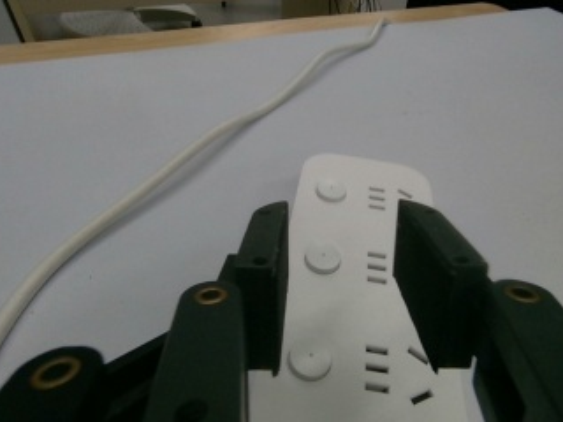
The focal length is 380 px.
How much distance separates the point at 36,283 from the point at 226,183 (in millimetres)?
105

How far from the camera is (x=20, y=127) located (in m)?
0.26

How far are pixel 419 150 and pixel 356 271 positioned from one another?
0.15 meters

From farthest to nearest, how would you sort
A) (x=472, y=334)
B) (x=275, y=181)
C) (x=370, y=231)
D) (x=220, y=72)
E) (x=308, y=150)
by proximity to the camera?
(x=220, y=72)
(x=308, y=150)
(x=275, y=181)
(x=370, y=231)
(x=472, y=334)

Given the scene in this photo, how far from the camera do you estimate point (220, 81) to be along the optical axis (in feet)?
1.06

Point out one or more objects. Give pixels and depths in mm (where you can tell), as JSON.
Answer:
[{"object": "cord", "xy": [150, 185]}, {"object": "strip", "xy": [345, 264], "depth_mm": 154}]

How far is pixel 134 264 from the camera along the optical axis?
0.18 m

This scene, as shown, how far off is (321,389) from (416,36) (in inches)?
16.90

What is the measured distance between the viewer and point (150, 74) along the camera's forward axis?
1.061 ft

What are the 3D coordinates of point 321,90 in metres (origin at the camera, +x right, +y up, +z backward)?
(0.034, 0.102, -0.321)

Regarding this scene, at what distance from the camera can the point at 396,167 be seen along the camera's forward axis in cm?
19.9

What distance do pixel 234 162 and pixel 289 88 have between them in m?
0.10

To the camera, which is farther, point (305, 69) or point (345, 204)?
point (305, 69)

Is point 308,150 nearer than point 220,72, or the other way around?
point 308,150

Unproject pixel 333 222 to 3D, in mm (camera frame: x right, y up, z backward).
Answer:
(23, -5, -170)

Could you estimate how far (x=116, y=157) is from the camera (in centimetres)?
24.2

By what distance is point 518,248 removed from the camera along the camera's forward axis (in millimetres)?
205

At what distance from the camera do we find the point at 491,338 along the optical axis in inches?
2.57
